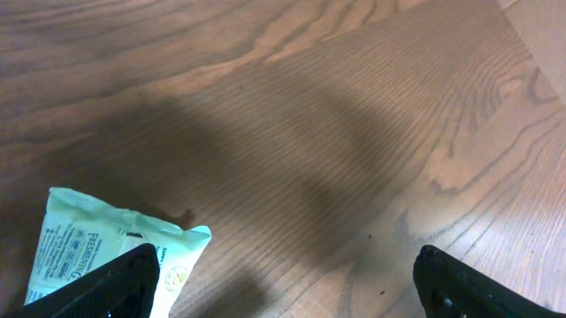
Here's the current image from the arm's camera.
Input: For this frame, decide whether the end effector is aligned with the pale green soft plastic packet near (91, 230) to within 2 inches. Answer yes or no.
Output: no
